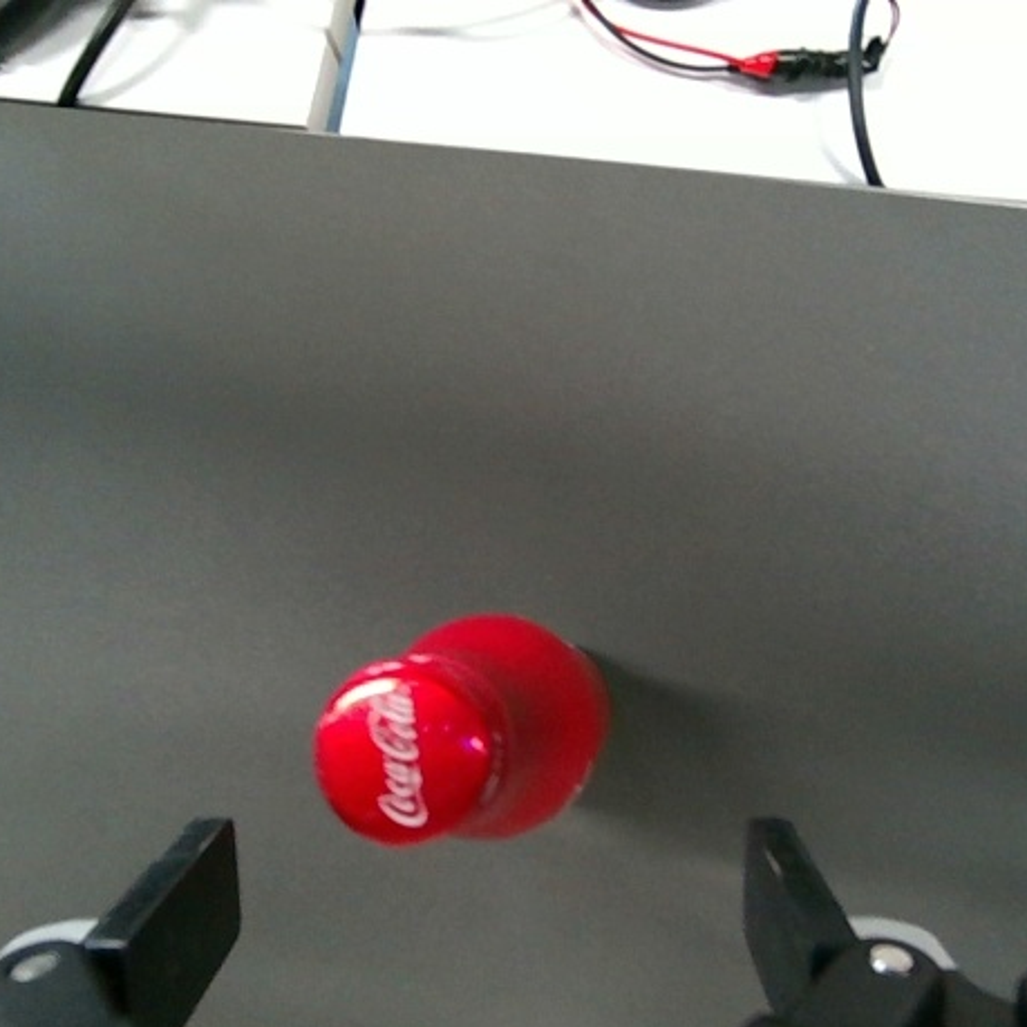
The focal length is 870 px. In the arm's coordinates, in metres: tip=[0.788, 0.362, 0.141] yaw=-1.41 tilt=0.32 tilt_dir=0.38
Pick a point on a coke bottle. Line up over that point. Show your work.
Coke bottle: at (459, 732)
Going straight down, the gripper lands at: (483, 833)
Error right in the image ≈ 0.002 m
Error up in the image ≈ 0.020 m
Image right, in the arm's axes = (cos(yaw), sin(yaw)) = (cos(-1.41), sin(-1.41)) = (0.160, -0.987)
Image up, in the arm's axes = (-sin(yaw), cos(yaw)) = (0.987, 0.160)
Move = error right · image right + error up · image up = 0.002 · (0.160, -0.987) + 0.020 · (0.987, 0.160) = (0.020, 0.001) m
Target = tip + move = (0.788, 0.362) + (0.020, 0.001) = (0.808, 0.363) m
Distance to move = √(0.020² + 0.001²) = 0.02002 m
Lined up already (within 0.02 m)? 0.02002 ≥ 0.02, so no
